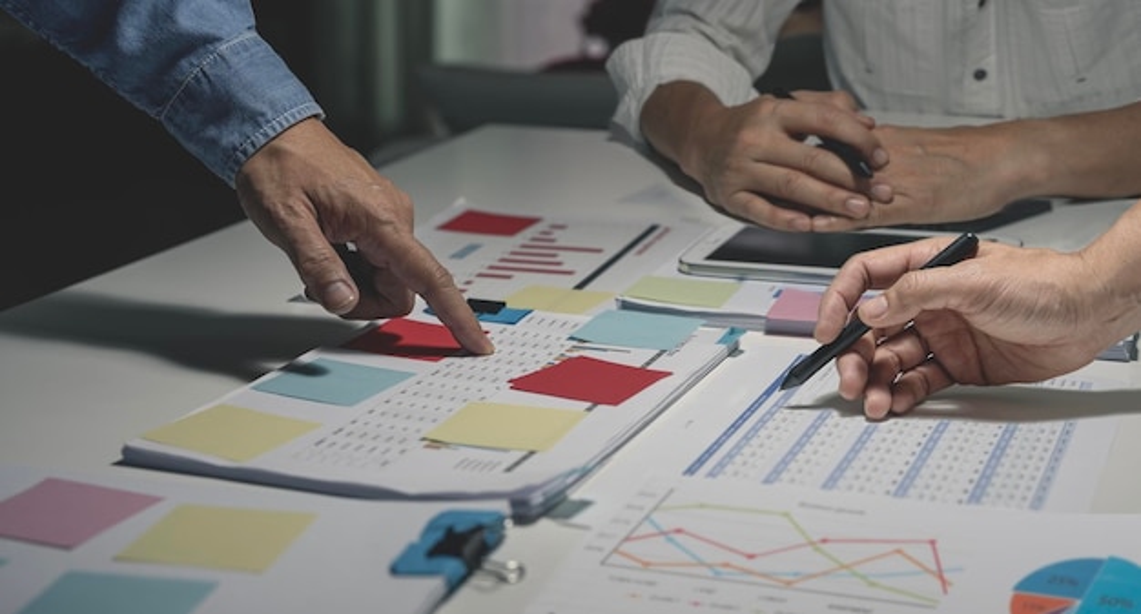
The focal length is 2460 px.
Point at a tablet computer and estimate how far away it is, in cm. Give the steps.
Location: (791, 250)
Edge pixels: (678, 261), (1014, 239)
Apparent size = sqrt((1014 - 678)^2 + (261 - 239)^2) = 337 px
Physical size ≈ 18.8 cm
Distance from the camera = focal length * physical size / apparent size = 2460 * 18.8 / 337 = 137.2 cm
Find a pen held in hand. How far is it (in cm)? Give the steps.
Location: (863, 328)
Edge pixels: (781, 388), (974, 235)
Apparent size = sqrt((974 - 781)^2 + (388 - 235)^2) = 246 px
Physical size ≈ 11.5 cm
Distance from the camera = focal length * physical size / apparent size = 2460 * 11.5 / 246 = 115.0 cm
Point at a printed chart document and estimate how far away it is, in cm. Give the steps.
Location: (451, 405)
Edge pixels: (123, 454), (735, 345)
Apparent size = sqrt((735 - 123)^2 + (454 - 345)^2) = 622 px
Physical size ≈ 27.9 cm
Distance from the camera = focal length * physical size / apparent size = 2460 * 27.9 / 622 = 110.3 cm
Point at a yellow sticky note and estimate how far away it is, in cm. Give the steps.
Location: (217, 538)
Edge pixels: (115, 556), (316, 516)
Apparent size = sqrt((316 - 115)^2 + (556 - 516)^2) = 205 px
Physical size ≈ 8.1 cm
Distance from the camera = focal length * physical size / apparent size = 2460 * 8.1 / 205 = 97.2 cm
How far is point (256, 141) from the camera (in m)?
1.24
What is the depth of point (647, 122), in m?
1.69
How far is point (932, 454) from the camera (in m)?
1.07
